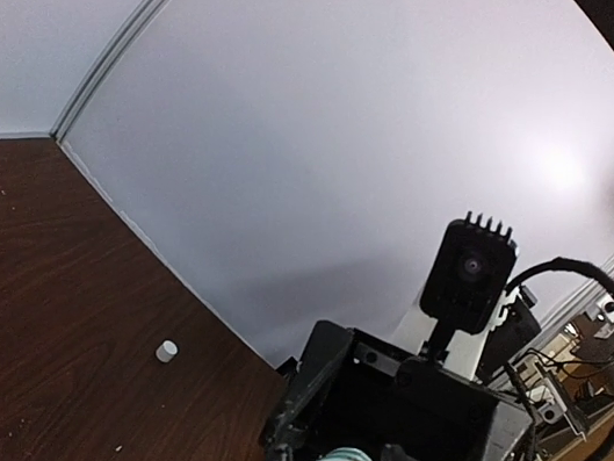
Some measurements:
Point column 309, row 185 sits 27.7 inches from the camera.
Comparing how far point column 173, row 210 and point column 190, row 403 are from the camera, the nearer is point column 190, row 403.
In this image, point column 407, row 94 is behind point column 82, row 362 by roughly 9.8 inches.
